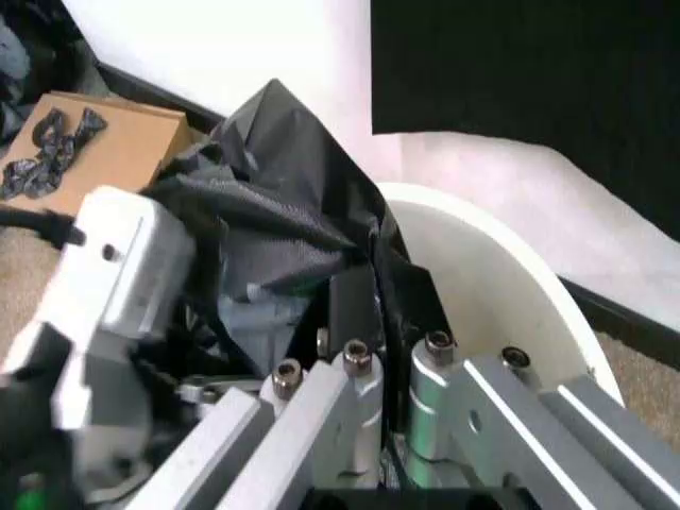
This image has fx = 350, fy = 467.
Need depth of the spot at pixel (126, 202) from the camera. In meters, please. approximately 0.14 meters
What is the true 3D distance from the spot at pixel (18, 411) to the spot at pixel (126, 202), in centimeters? approximately 6 centimeters
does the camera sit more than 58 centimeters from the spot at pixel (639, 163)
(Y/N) N
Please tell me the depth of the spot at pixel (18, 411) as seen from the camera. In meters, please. approximately 0.12 meters
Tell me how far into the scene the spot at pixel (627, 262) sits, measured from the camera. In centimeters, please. approximately 37 centimeters
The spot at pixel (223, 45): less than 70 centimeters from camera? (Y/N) Y
